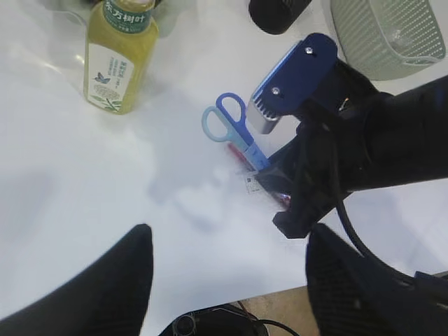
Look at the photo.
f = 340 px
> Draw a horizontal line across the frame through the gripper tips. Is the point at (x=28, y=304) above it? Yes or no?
no
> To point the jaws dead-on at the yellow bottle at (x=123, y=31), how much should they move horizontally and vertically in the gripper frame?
left: 9.3 centimeters and up: 6.6 centimeters
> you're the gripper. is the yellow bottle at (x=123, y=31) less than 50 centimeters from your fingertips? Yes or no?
yes
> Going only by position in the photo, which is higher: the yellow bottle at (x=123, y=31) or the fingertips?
the yellow bottle at (x=123, y=31)
